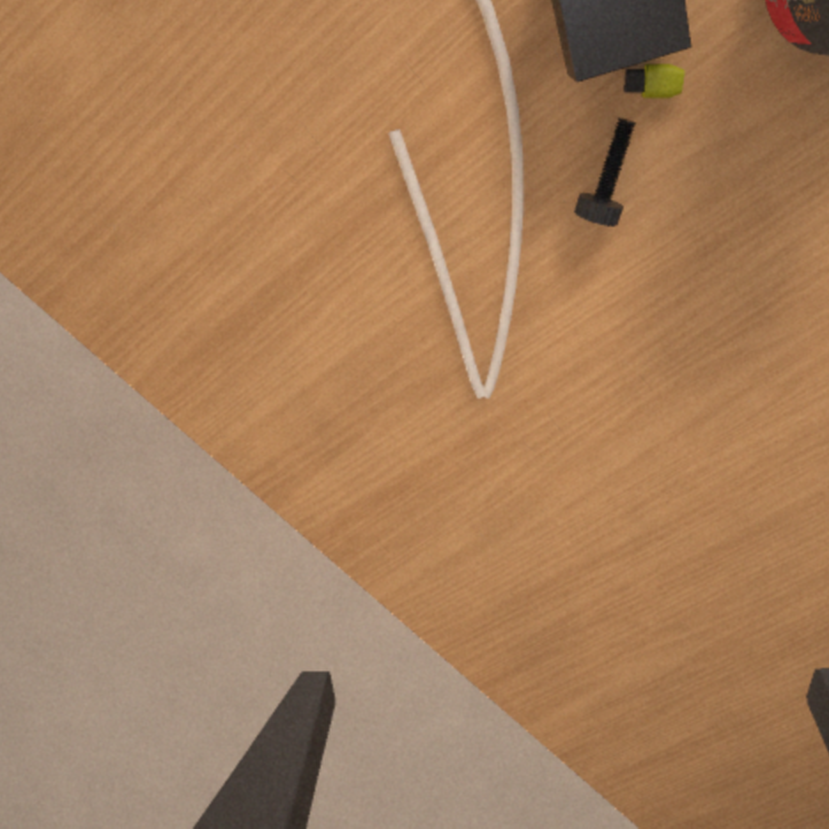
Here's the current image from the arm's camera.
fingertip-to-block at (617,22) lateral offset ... Right: 3.6 centimetres.
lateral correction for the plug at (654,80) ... Right.
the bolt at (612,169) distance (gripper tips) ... 29.2 centimetres.
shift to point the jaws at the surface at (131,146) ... Left: 20.1 centimetres, then up: 2.7 centimetres.
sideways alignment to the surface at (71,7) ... Left: 21.4 centimetres.
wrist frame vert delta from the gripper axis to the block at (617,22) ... Up: 8.5 centimetres.
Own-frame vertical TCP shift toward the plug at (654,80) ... Up.
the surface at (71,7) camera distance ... 33.1 centimetres.
